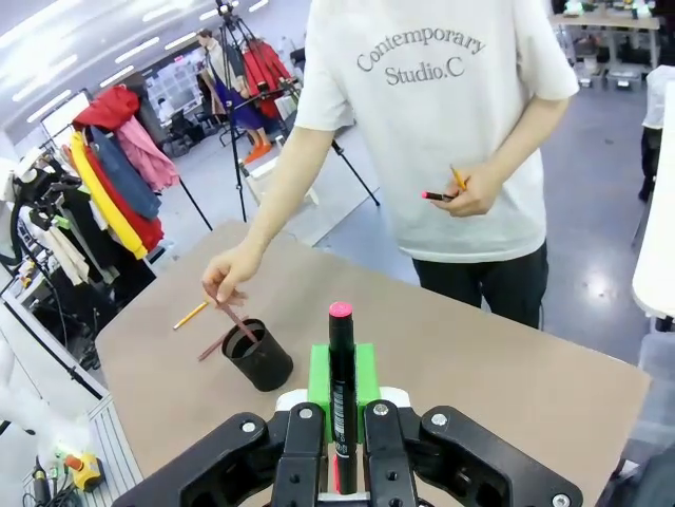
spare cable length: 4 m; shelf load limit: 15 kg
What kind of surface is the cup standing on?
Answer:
It is standing on a plain brown tabletop.
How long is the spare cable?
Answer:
4 m
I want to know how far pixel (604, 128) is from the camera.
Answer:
241.8 cm
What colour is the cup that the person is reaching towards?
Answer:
The cup is black.
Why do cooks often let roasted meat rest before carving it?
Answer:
Resting helps the meat hold on to its juices when it is cut.
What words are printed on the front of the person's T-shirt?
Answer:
Contemporary Studio.C
